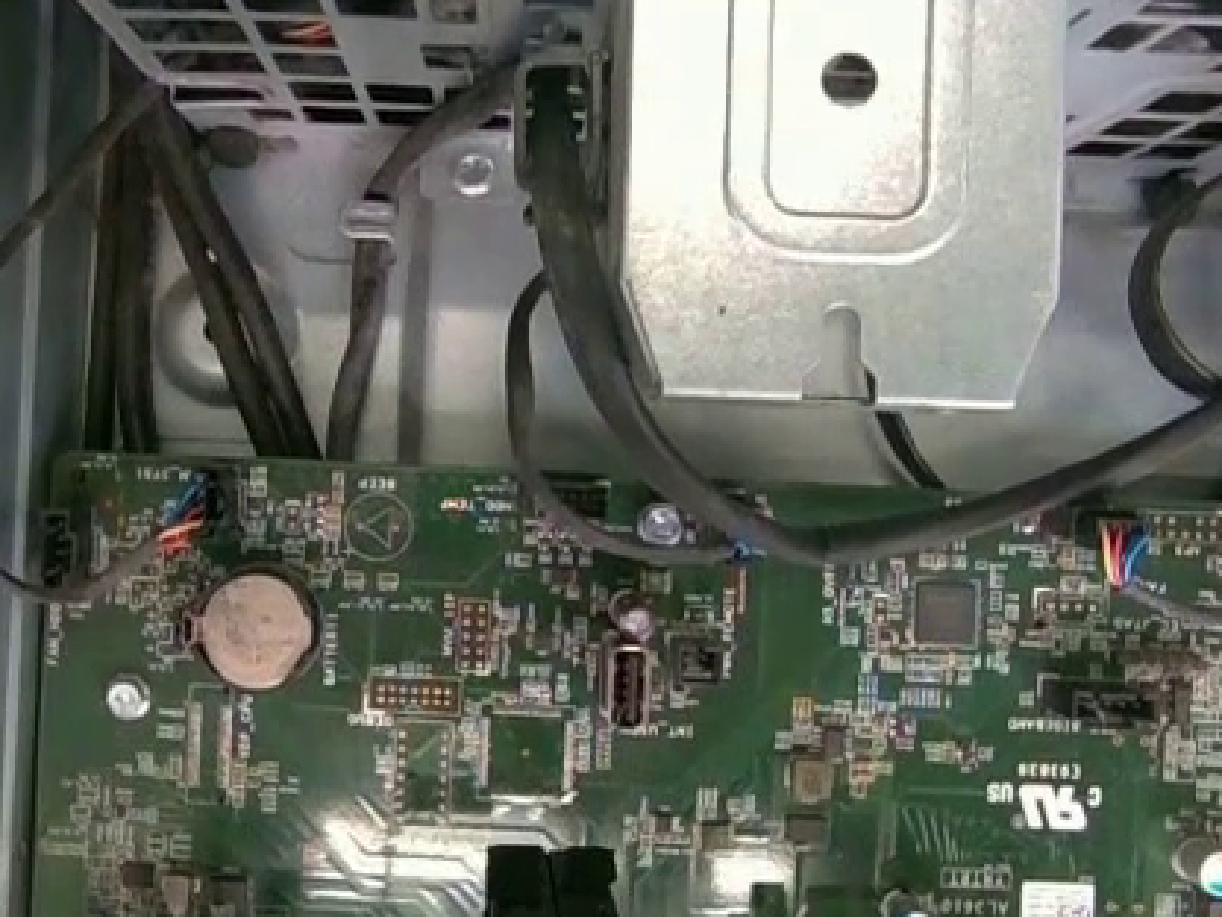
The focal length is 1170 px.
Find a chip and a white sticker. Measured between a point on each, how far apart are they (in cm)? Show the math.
Chip: at (944, 603), depth ≈ 20.8 cm
White sticker: at (1056, 906), depth ≈ 20.6 cm
Difference in the image plane ≈ 5.8 cm
Depth difference = 20.8 - 20.6 = 0.2 cm
Straight-line distance = √(difference in the image plane² + depth difference²) = √(5.8² + 0.2²) = 5.8 cm
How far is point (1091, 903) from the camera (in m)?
0.21
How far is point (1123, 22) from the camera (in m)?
0.15
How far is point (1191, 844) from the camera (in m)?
0.20
